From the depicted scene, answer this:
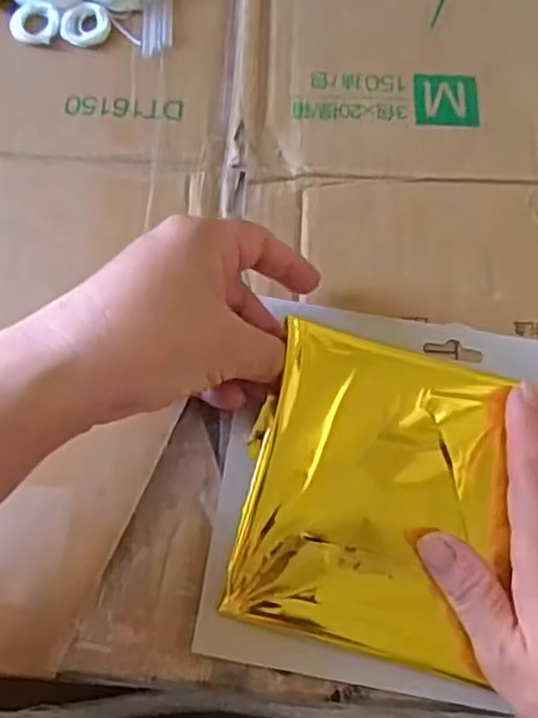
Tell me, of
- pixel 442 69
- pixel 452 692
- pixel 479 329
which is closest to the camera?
pixel 452 692

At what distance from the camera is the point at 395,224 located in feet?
1.21

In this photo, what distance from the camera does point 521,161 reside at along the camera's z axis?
381mm

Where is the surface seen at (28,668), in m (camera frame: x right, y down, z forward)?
(-0.102, 0.131, 0.301)

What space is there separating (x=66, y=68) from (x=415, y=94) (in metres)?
0.19

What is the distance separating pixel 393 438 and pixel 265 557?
3.00 inches

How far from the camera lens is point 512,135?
38.7 cm

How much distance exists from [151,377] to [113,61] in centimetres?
23.4

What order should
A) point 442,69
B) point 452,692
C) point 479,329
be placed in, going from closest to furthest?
1. point 452,692
2. point 479,329
3. point 442,69

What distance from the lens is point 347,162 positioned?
38.0 cm

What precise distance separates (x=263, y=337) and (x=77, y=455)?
0.10m

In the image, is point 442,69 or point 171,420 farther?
point 442,69

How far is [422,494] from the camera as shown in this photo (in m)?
0.32

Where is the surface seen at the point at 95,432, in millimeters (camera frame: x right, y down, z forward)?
(-79, 34, 328)

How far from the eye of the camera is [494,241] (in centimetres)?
36.7

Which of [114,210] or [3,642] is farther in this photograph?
[114,210]

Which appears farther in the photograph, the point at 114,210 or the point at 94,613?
the point at 114,210

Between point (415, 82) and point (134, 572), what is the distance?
29.1cm

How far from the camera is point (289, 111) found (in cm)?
39.2

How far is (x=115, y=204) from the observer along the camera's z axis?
36.7cm

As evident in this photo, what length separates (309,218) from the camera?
36.9 centimetres

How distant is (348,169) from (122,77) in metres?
0.14

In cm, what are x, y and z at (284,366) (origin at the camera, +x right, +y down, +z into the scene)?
(0.6, 0.3, 31.4)
